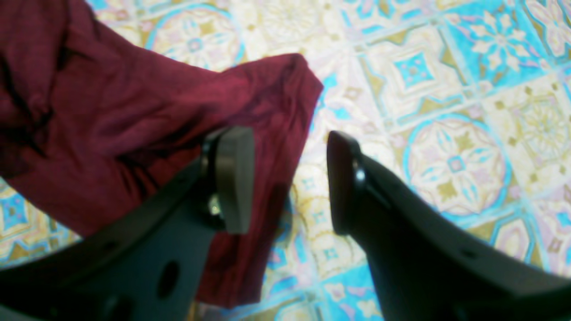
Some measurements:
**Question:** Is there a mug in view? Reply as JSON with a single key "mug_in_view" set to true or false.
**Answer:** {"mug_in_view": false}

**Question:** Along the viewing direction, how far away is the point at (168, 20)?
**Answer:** 21.9cm

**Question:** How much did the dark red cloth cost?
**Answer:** The photo can't show what the dark red cloth cost.

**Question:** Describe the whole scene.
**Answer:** A crumpled dark red cloth lies on a surface with a patterned, tile-like design in pale blue, yellow and white. Two black gripper fingers reach in from the bottom of the view, with the cloth beneath and beside them.

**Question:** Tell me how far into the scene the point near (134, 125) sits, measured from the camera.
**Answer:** 18.6cm

